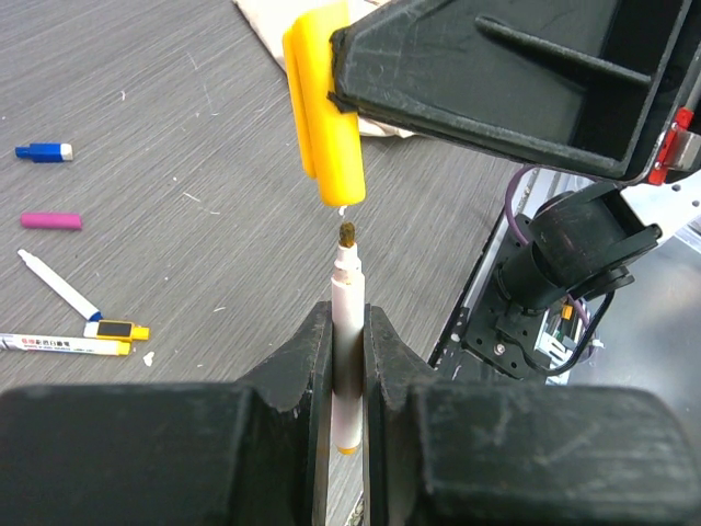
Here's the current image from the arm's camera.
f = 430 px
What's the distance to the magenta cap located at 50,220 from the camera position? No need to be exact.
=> Approx. 34 centimeters.
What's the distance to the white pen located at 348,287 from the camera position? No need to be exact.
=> Approx. 11 centimeters.
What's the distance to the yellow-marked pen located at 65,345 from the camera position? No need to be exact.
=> Approx. 30 centimeters.
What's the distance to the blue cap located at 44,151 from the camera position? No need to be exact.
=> Approx. 36 centimeters.
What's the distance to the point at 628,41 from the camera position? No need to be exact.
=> Approx. 11 centimeters.
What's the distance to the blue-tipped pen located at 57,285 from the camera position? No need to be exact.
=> Approx. 32 centimeters.
